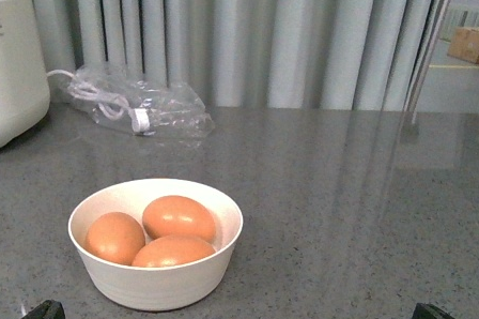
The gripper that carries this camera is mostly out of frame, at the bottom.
how far to the round white bowl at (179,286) from the fingertips About 16.1 cm straight-line.
Verify: TCP axis passes within 5 cm of the smooth orange-brown egg at (169,251). no
Along the approach direction, how far must the gripper still advance to reach the smooth orange-brown egg at (169,251)? Approximately 14.5 cm.
